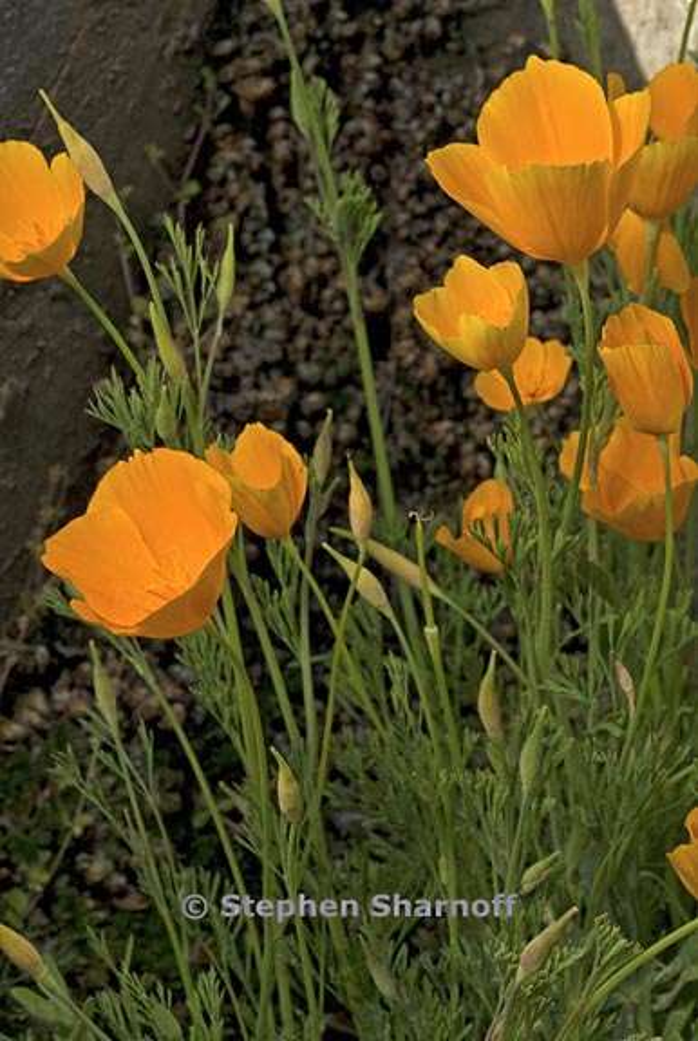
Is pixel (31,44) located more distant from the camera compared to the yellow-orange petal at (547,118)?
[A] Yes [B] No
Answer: [A]
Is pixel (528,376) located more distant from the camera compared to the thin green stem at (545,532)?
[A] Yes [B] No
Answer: [A]
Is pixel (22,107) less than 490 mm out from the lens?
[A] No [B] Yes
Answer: [A]
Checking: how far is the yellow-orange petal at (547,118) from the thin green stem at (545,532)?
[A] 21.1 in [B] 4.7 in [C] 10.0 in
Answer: [B]
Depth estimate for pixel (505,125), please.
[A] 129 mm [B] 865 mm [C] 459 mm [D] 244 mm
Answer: [B]
